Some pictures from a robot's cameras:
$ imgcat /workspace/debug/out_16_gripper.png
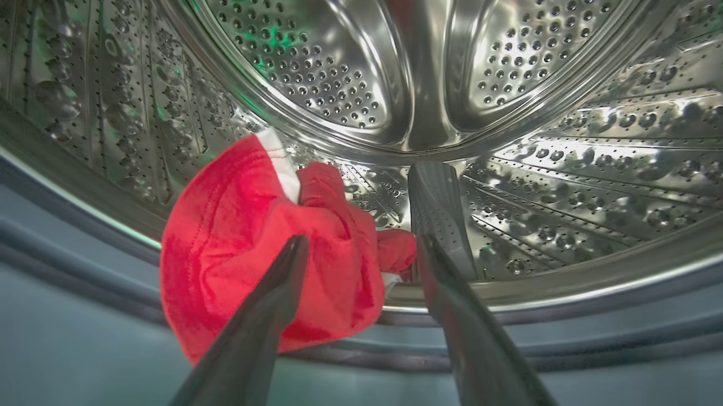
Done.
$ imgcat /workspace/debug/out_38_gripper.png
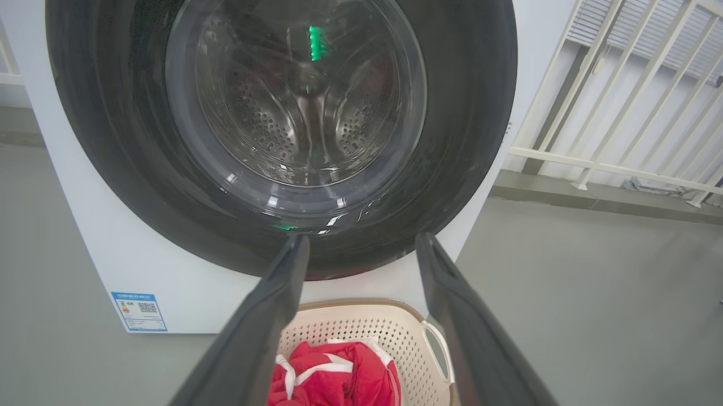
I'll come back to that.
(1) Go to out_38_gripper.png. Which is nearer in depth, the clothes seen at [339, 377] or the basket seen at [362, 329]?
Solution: the clothes
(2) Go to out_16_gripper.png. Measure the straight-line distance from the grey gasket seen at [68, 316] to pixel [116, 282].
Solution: around 22 mm
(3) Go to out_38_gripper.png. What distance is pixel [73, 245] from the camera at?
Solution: around 663 mm
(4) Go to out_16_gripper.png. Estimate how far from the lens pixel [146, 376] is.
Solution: around 114 mm
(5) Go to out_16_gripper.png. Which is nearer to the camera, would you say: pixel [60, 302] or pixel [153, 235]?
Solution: pixel [60, 302]
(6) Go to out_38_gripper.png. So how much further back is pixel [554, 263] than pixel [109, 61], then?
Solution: around 715 mm
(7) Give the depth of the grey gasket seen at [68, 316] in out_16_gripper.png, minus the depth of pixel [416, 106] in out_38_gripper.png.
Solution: -235 mm
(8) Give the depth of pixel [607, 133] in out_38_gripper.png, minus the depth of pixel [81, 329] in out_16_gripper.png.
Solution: 1241 mm
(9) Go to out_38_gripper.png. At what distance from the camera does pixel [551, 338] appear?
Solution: around 688 mm
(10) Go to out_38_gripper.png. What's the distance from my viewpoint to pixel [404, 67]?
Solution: around 325 mm
